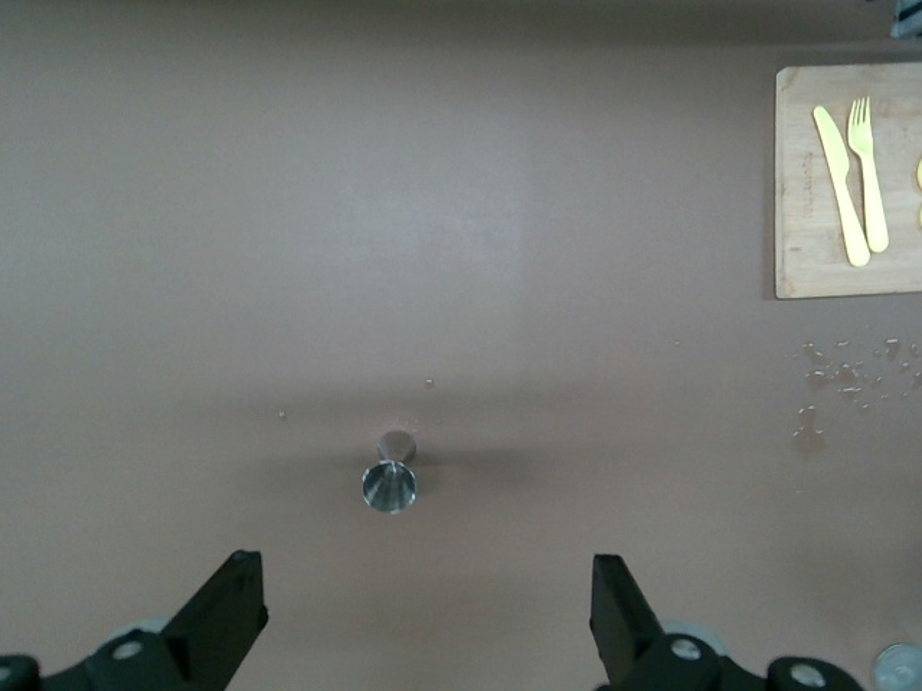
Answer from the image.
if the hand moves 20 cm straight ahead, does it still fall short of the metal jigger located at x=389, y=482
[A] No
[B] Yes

[B] Yes

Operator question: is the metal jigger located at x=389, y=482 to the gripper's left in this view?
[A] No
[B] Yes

[B] Yes

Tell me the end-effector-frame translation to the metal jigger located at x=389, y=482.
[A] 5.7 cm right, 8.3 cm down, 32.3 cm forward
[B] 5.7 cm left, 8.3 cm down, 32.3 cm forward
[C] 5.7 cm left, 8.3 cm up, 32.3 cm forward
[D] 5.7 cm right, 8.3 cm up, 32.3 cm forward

[B] 5.7 cm left, 8.3 cm down, 32.3 cm forward

